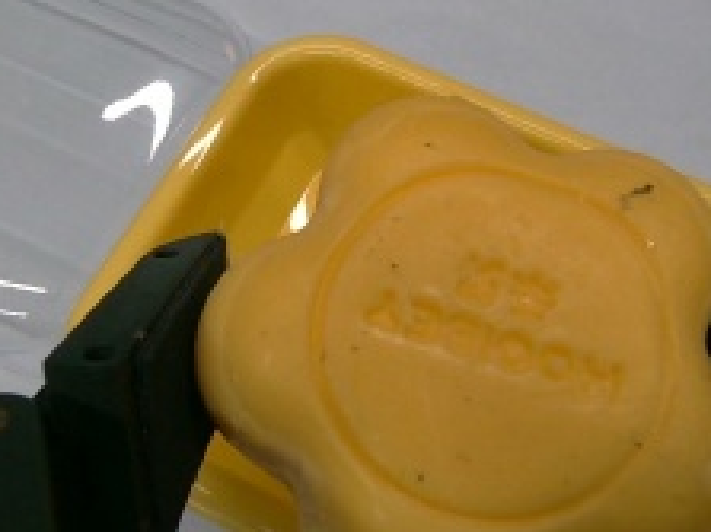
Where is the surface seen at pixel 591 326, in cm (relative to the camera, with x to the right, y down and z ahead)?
(2.1, 0.5, 6.0)

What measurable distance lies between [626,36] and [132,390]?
16.7 centimetres

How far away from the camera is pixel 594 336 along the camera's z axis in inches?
2.36

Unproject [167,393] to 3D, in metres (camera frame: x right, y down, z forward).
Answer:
(-0.019, 0.013, 0.072)

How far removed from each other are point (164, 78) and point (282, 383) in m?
0.14

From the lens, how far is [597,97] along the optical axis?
6.94 inches

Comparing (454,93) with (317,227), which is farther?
(454,93)

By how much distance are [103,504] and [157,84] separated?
0.448ft

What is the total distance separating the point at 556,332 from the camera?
0.06 metres

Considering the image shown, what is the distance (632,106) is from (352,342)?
0.14 meters

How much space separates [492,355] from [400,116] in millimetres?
27

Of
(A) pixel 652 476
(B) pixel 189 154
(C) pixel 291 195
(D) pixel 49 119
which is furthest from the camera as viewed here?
(D) pixel 49 119

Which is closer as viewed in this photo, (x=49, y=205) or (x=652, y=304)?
(x=652, y=304)

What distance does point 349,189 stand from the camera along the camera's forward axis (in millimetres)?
69

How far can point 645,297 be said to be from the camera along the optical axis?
61 millimetres

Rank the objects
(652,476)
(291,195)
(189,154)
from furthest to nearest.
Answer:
(291,195) → (189,154) → (652,476)

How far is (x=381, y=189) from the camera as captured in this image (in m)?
0.07

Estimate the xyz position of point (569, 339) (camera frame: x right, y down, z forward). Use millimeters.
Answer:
(19, 6, 60)

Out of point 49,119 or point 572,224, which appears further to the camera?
point 49,119

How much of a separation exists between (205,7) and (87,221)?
0.07 metres

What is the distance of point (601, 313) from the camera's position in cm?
6.0

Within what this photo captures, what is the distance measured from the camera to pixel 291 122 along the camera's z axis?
151 mm

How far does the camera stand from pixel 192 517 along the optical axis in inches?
5.67
